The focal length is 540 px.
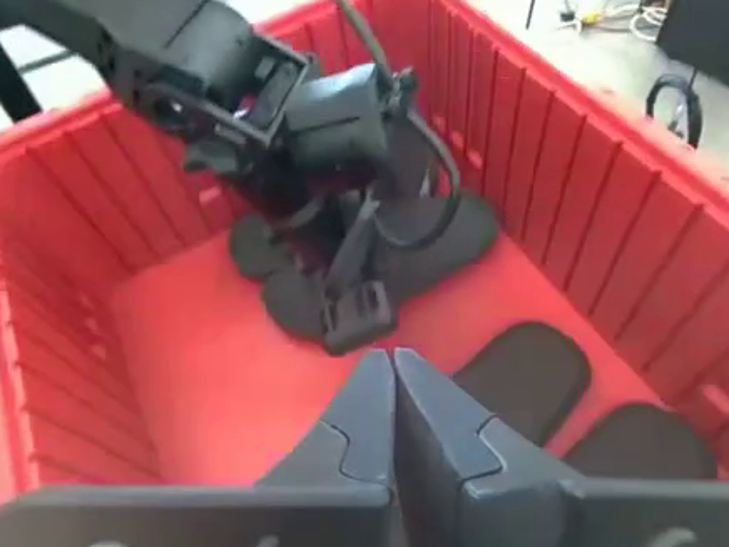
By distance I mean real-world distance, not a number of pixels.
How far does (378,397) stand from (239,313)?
47.3 cm

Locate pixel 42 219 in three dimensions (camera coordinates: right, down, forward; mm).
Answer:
(-275, -46, 450)

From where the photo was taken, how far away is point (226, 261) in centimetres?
57.5

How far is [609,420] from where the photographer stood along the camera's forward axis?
422mm

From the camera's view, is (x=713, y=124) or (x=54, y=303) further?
(x=713, y=124)

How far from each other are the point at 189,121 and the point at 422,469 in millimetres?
262

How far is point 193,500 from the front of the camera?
3.5 centimetres

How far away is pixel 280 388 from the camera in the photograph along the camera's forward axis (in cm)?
48.8

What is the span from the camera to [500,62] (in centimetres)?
41.7

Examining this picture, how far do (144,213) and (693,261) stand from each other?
455 mm

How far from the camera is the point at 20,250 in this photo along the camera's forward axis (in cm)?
40.8

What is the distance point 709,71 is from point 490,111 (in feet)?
6.89

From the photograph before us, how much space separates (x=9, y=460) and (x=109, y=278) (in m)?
0.30

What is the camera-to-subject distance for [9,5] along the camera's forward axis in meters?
0.28

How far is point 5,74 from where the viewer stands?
118.7 cm

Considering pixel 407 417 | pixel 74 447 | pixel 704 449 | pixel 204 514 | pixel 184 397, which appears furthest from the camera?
pixel 184 397

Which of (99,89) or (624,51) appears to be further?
(624,51)

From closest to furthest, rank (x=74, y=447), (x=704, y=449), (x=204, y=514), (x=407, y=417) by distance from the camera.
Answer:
(x=204, y=514)
(x=407, y=417)
(x=74, y=447)
(x=704, y=449)

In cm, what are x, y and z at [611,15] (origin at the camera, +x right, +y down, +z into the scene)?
(105.0, -109.8, 233.5)

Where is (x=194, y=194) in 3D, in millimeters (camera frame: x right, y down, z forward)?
(-169, -78, 533)

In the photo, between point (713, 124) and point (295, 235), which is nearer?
point (295, 235)

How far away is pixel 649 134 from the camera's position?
1.092 ft

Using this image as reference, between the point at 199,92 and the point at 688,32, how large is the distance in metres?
2.35
